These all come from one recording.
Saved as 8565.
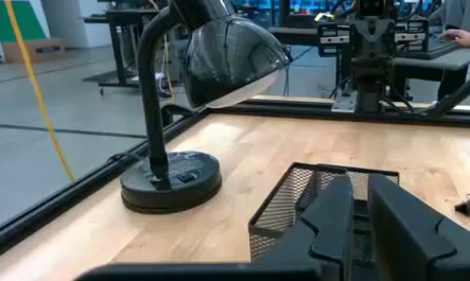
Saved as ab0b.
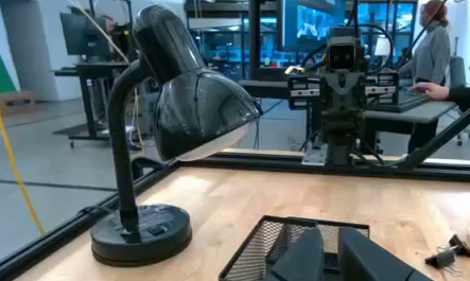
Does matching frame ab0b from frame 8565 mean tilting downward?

no

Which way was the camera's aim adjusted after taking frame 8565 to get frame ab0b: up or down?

up

